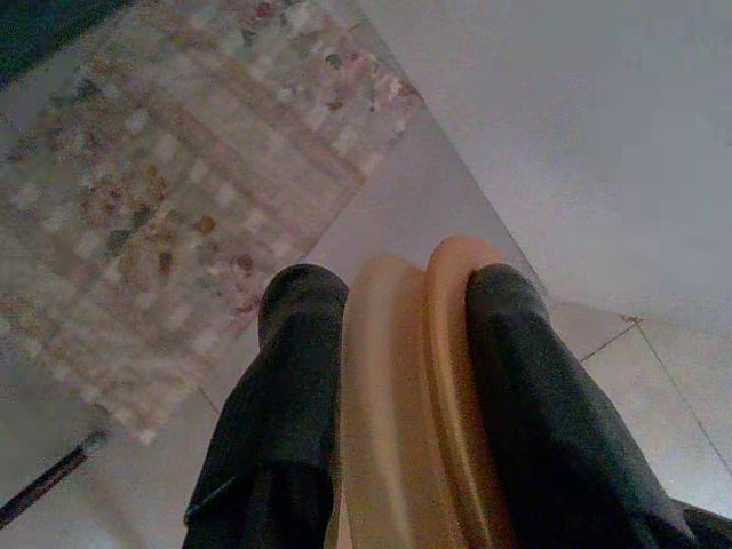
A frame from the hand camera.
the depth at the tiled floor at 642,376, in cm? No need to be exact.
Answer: 70 cm
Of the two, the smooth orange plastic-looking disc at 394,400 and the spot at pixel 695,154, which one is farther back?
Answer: The spot at pixel 695,154
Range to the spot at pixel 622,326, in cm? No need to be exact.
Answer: 69 cm
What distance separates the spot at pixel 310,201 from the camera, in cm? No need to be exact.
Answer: 65 cm
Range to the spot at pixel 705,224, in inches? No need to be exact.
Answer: 12 in
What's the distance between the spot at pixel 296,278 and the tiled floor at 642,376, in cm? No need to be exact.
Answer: 76 cm
